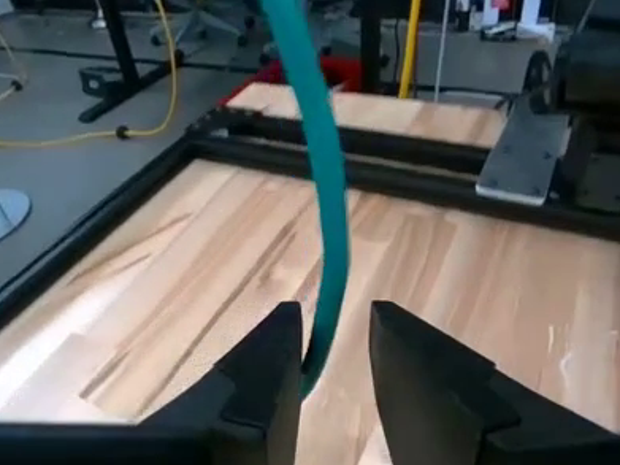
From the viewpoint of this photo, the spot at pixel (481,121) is 53.5 centimeters away.
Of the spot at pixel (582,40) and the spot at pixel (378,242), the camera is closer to the spot at pixel (582,40).
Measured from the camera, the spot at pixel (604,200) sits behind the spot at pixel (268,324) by 28.4 centimeters.
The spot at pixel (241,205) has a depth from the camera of 45.8 centimeters.
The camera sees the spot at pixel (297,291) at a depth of 37.1 centimeters.
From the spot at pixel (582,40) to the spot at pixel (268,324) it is 31.8 centimeters.
